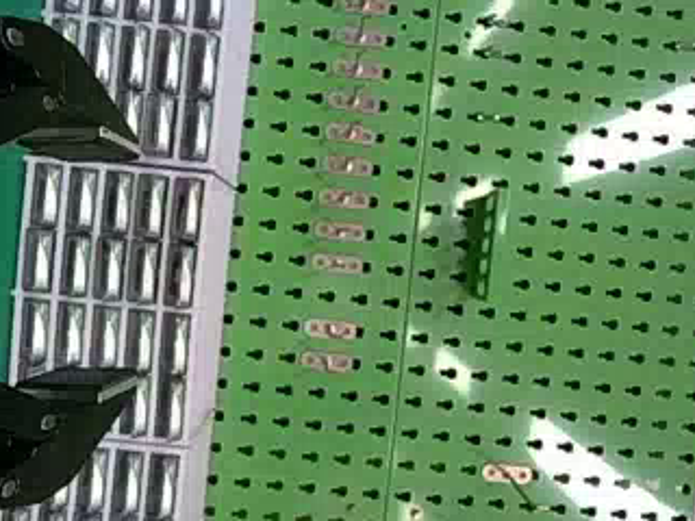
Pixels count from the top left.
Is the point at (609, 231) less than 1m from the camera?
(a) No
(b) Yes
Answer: b
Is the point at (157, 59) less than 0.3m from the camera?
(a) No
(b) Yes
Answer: a
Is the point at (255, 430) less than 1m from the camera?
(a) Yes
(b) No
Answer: a
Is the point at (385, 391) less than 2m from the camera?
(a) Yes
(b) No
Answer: a
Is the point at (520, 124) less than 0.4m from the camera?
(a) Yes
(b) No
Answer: b
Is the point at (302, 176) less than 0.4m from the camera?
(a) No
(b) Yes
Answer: a
